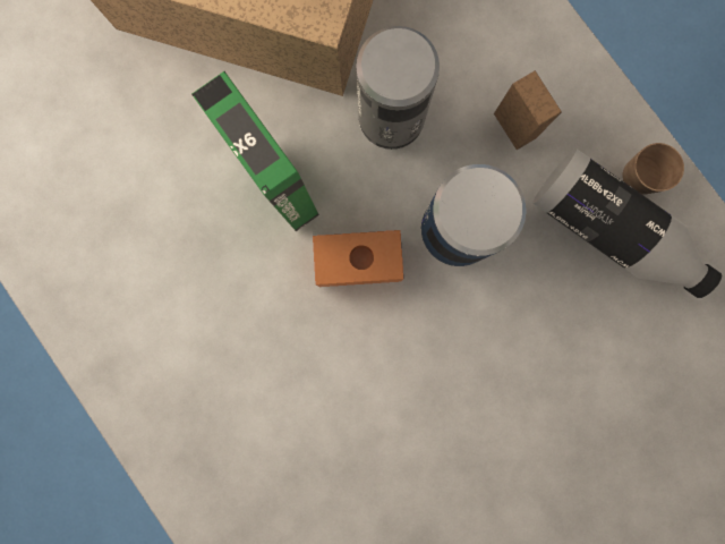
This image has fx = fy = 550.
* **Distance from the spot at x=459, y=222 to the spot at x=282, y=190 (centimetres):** 14
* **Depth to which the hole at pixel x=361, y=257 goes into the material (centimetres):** 2
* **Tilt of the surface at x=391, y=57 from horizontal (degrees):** 0
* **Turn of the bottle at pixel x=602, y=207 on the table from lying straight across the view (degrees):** 36
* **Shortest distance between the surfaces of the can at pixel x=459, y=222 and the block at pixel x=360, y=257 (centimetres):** 2
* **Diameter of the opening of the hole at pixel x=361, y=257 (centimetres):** 2
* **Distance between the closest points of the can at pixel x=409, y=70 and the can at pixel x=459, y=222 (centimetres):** 6
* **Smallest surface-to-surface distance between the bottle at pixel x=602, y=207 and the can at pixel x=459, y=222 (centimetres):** 3
